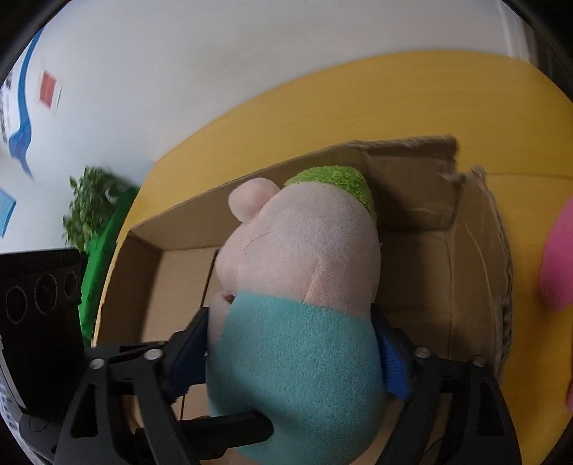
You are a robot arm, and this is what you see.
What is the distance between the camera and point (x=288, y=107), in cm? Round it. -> 29
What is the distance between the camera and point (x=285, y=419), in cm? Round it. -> 6
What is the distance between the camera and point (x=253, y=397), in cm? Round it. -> 7
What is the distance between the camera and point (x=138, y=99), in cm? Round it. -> 46
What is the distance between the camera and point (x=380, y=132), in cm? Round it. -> 18
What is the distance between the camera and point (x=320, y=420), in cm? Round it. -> 6
